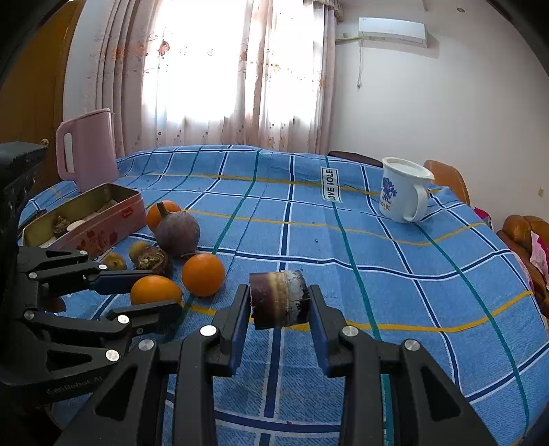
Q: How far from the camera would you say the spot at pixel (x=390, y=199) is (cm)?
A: Looks like 31.9 cm.
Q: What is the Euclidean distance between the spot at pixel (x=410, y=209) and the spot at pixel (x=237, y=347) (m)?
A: Roughly 0.341 m in a straight line.
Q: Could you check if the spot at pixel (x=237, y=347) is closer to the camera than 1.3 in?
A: No
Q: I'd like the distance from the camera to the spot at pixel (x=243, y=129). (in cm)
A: I'd estimate 136.1 cm.
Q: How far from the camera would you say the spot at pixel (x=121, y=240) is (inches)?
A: Somewhere near 8.8 in.
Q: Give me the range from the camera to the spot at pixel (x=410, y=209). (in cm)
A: Looks like 30.1 cm.
